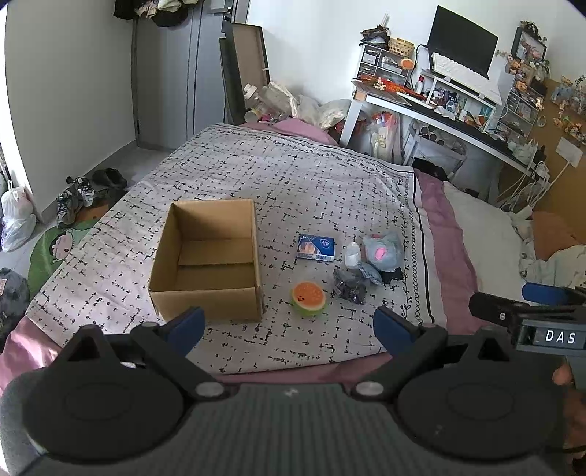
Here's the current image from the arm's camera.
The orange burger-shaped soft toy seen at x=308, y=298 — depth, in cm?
Roughly 40.6 cm

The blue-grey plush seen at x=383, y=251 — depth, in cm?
Roughly 46.2 cm

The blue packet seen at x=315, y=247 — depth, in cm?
Roughly 49.9 cm

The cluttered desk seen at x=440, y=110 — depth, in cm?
Roughly 85.2 cm

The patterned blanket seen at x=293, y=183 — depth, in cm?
Roughly 68.8 cm

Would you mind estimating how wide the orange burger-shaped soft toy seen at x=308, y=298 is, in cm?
Roughly 4.9 cm

